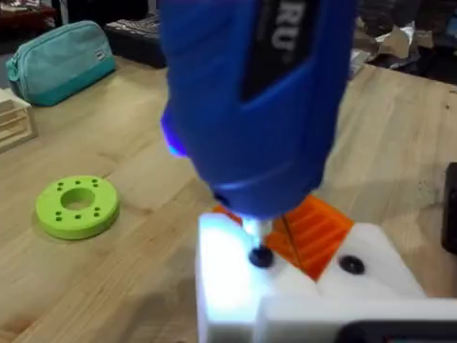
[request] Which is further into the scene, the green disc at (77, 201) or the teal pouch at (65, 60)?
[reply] The teal pouch
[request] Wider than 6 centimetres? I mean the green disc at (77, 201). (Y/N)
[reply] Y
